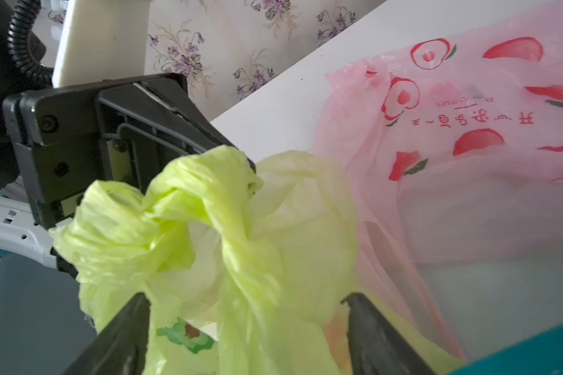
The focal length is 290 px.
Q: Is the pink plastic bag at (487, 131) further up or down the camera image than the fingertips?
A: up
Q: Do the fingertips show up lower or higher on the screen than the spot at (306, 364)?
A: higher
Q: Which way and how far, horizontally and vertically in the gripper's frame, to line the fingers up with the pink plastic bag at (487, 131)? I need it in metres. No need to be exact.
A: right by 0.30 m and down by 0.06 m
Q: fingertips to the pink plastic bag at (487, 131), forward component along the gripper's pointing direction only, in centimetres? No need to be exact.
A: 27 cm
